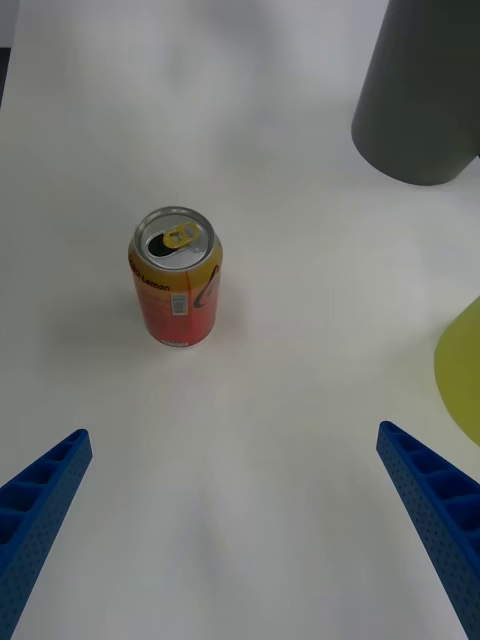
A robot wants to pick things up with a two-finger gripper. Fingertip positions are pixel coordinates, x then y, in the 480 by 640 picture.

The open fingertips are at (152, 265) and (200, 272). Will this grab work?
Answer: No

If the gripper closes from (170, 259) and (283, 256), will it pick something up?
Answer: No

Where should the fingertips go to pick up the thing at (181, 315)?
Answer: [[115, 269], [234, 267]]

